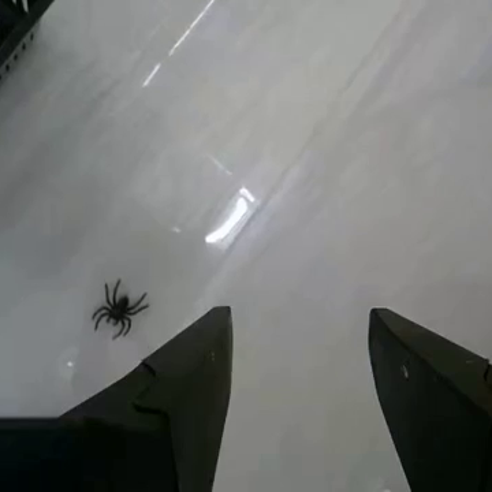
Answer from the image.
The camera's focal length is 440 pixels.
Which side would I find the black spider seen at [118, 308] on relative to my fingers, left or right?
1) right
2) left

2)

Is the black spider seen at [118, 308] still farther away than 300 mm along the line the tool tip is pointing?
1) Yes
2) No

2)

